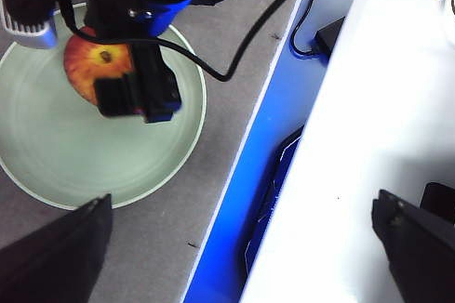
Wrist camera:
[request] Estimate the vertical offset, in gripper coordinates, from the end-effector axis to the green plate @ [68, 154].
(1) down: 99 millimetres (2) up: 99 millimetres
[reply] 1
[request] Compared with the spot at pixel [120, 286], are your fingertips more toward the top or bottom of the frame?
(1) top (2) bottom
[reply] 1
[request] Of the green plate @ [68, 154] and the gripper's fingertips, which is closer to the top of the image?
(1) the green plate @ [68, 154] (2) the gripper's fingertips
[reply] 1
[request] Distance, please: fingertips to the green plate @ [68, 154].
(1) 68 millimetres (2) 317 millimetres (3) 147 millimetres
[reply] 2
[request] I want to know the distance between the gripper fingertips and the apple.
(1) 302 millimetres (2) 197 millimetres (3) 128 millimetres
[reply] 1
